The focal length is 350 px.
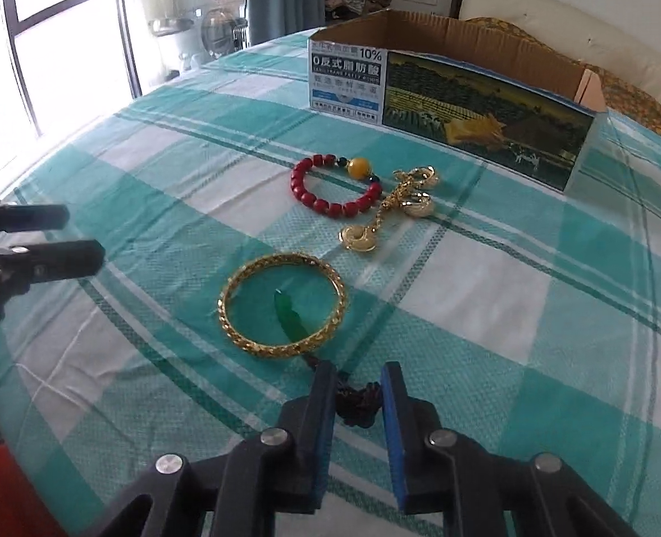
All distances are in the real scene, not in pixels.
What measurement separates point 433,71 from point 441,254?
0.532 ft

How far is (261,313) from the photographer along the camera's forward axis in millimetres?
177

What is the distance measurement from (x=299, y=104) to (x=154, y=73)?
2910 mm

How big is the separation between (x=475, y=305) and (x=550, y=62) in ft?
1.192

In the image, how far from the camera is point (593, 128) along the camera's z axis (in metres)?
0.201

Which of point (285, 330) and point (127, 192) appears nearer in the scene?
point (285, 330)

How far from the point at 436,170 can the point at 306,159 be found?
0.342ft

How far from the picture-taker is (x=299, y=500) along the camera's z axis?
6.0 centimetres

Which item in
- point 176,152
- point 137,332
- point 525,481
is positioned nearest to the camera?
point 525,481

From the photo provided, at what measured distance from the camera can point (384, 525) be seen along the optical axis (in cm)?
10.8

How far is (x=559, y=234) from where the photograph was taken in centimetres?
21.7

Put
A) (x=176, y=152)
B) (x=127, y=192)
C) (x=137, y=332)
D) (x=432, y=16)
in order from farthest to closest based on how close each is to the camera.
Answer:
(x=432, y=16)
(x=176, y=152)
(x=127, y=192)
(x=137, y=332)

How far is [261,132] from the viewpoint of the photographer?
0.306 meters

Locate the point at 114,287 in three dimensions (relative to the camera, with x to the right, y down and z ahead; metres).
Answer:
(-0.137, 0.011, 0.188)

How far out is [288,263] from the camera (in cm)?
19.8

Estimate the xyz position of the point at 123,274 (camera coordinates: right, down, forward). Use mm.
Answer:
(-134, 3, 195)

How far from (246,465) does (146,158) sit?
12.26 inches

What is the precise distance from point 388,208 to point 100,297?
0.650ft

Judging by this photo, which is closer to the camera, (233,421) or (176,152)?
(233,421)

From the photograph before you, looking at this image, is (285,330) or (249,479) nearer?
(249,479)

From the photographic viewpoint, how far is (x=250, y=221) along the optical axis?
0.223m

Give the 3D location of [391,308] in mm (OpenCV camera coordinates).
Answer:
(32, 21, 178)

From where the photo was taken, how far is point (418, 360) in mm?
158
